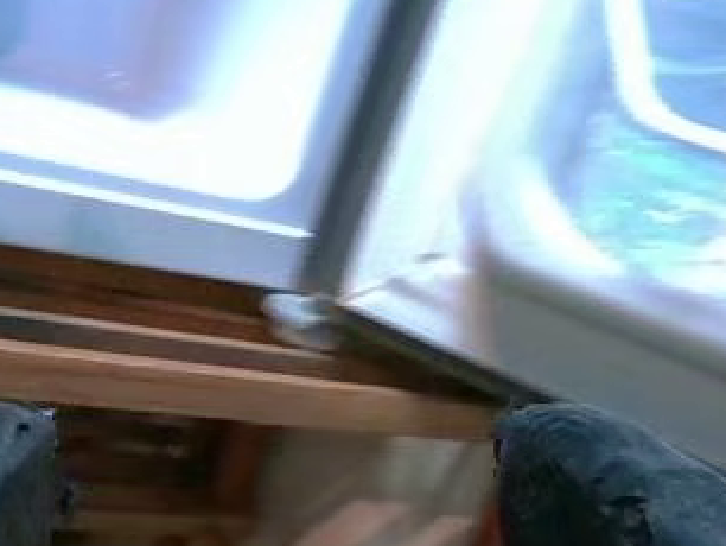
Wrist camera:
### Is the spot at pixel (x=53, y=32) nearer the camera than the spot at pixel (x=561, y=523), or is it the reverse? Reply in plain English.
The nearer one is the spot at pixel (x=561, y=523).

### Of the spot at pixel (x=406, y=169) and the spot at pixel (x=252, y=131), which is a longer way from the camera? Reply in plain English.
It's the spot at pixel (x=252, y=131).

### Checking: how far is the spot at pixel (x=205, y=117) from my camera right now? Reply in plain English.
About 16.2 inches.

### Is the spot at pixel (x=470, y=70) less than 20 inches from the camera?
yes

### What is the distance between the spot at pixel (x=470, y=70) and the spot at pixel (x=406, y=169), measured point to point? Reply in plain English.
Somewhere around 1.4 inches.

